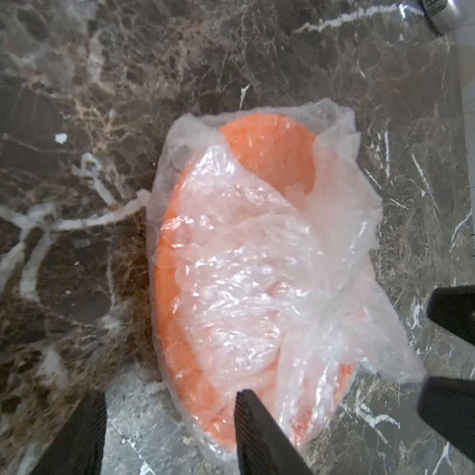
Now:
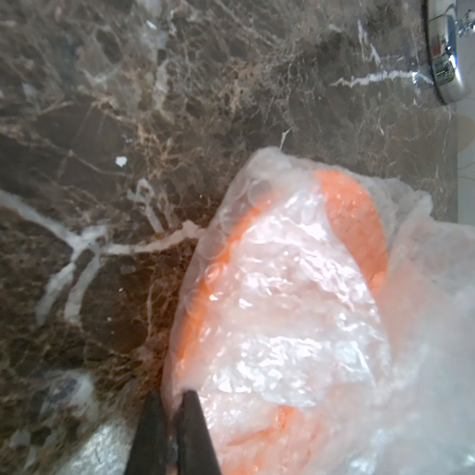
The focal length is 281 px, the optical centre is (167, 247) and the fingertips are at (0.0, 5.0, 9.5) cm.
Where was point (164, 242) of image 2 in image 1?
[119, 213]
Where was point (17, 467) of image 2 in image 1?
out of view
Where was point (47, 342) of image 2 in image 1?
[6, 318]
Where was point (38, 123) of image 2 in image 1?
out of view
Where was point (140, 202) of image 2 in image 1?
[87, 176]
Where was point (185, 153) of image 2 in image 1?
[131, 123]
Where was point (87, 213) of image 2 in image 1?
[31, 192]
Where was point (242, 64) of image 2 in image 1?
[186, 23]
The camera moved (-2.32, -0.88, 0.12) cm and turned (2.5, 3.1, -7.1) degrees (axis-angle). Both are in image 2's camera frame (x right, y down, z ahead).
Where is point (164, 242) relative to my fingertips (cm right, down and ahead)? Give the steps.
In image 1: (119, 213)
Lens distortion: small
Without the rotation = (119, 213) rotated by (-2.5, -3.1, 7.1) degrees = (107, 218)
Parallax in x = 107 - 164 = -57 px
Pixels from centre = 107 - 167 = -60 px
Depth = (focal length * move right - pixels from centre * move ahead) / parallax = (281 * (-2.32) - (-60) * 0.12) / (-57) = (-651.92 - (-7.2)) / (-57) = -644.72 / (-57) = 11.3 cm
Right of the camera = (x - centre x) * depth / focal length = (164 - 167) * 11.3 / 281 = -0.1 cm
Down from the camera = (y - centre y) * depth / focal length = (242 - 247) * 11.3 / 281 = -0.2 cm
Offset = (right, down, depth) - fingertips = (-0.1, -0.2, 11.3) - (0.0, 5.0, 9.5) = (-0.1, -5.2, 1.8) cm
Would closing now pinch that exact spot? no
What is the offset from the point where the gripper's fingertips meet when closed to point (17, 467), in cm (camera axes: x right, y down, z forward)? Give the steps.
In image 1: out of view, so can't triangulate
Depth: about 8.2 cm
Right of the camera: about -4.4 cm
Down from the camera: about 6.1 cm
Offset = (right, down, depth) - fingertips = (-4.4, 6.1, 8.2) - (0.0, 5.0, 9.5) = (-4.4, 1.1, -1.3) cm
Would closing now pinch that exact spot? maybe
